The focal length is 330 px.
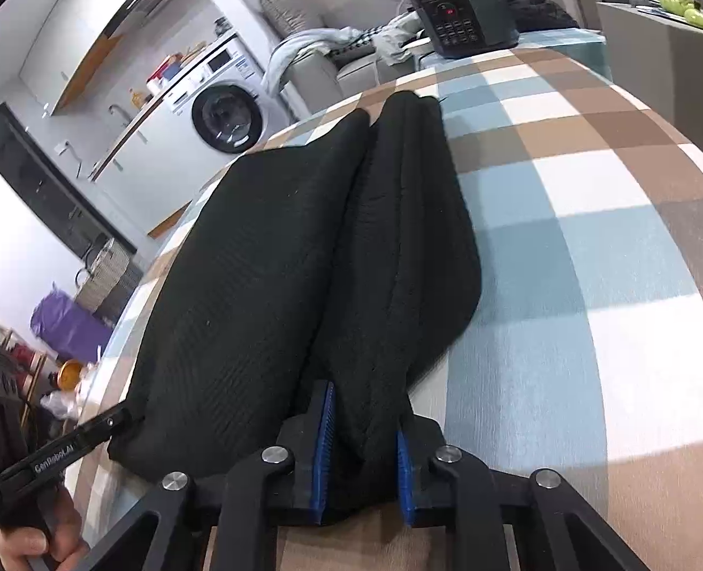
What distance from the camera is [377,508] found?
11.6cm

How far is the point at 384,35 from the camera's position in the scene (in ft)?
3.951

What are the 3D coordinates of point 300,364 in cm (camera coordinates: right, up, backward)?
(-2.6, -4.0, -16.1)

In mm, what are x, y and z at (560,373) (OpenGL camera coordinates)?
(84, -34, -109)

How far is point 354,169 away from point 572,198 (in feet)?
0.532

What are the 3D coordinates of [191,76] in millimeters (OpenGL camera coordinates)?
(-980, 1309, -1543)

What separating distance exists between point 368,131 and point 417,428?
0.275m

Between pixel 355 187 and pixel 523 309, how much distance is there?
0.155 meters

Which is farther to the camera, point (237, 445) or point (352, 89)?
point (352, 89)

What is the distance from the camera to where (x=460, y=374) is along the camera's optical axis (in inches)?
5.26

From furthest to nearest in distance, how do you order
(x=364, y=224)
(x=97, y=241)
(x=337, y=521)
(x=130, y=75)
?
(x=97, y=241), (x=130, y=75), (x=364, y=224), (x=337, y=521)

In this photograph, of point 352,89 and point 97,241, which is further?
point 97,241

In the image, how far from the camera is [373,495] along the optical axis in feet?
0.356

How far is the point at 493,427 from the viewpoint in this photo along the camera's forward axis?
111mm

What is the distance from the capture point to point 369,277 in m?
0.173

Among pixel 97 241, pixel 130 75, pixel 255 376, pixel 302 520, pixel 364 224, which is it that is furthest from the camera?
pixel 97 241

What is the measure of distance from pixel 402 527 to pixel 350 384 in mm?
67

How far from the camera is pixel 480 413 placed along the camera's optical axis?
118 mm

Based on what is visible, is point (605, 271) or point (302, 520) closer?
point (302, 520)

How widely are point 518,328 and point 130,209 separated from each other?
3.093 meters

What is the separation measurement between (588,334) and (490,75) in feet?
1.247

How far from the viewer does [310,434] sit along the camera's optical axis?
89 millimetres

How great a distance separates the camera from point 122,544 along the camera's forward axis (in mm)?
41
